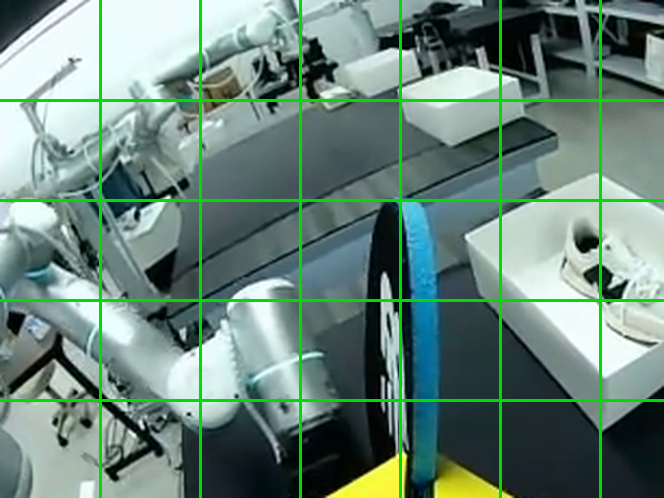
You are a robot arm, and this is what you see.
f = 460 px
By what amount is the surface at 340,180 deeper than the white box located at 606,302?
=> Approx. 0.85 m
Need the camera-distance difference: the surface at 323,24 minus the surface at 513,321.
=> Approx. 3.27 m
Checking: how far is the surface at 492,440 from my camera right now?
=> Approx. 0.58 m
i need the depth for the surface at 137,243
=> Approx. 2.41 m
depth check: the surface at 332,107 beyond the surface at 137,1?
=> Nope
